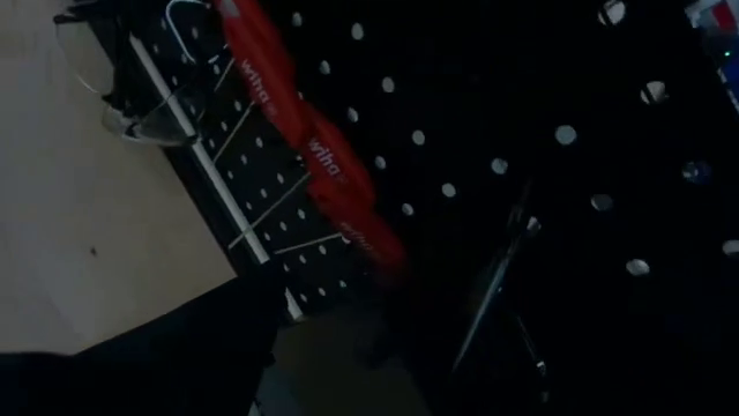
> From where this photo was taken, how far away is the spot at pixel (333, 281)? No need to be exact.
The range from the camera to the spot at pixel (333, 281) is 12in.
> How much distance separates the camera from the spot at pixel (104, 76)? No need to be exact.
In this image, the depth of the spot at pixel (104, 76) is roughly 14in.
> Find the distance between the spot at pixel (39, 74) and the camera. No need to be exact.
The distance between the lens and the spot at pixel (39, 74) is 12in.
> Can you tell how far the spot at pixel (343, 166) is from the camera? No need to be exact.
The z-distance from the camera to the spot at pixel (343, 166) is 8in.
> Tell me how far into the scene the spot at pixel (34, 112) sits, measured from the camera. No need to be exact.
Measured from the camera, the spot at pixel (34, 112) is 12in away.
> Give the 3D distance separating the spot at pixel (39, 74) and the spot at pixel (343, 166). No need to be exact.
The spot at pixel (39, 74) and the spot at pixel (343, 166) sit about 12in from each other.
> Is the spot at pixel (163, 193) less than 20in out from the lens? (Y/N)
Y
